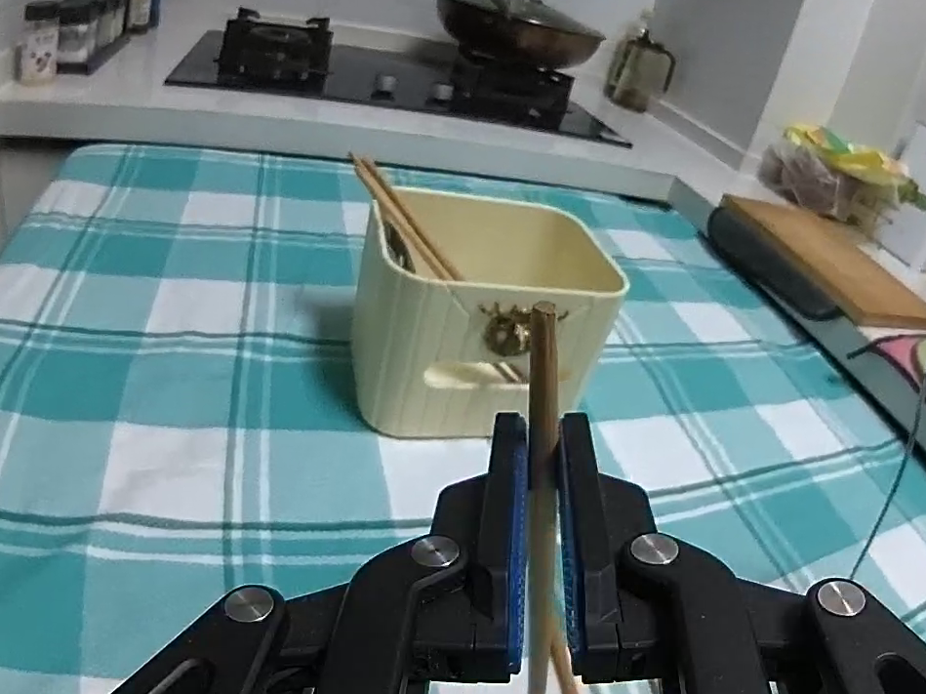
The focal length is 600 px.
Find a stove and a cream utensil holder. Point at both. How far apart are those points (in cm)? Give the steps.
Stove: at (266, 57), depth ≈ 82.2 cm
Cream utensil holder: at (429, 343), depth ≈ 34.7 cm
Offset in the image plane ≈ 51.9 cm
Depth offset = 82.2 - 34.7 = 47.5 cm
Total distance = √(offset in the image plane² + depth offset²) = √(51.9² + 47.5²) = 70.4 cm
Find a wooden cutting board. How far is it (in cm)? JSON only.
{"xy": [814, 242], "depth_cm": 78.2}
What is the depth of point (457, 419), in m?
0.387
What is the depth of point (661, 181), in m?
0.932
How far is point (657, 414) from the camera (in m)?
0.484
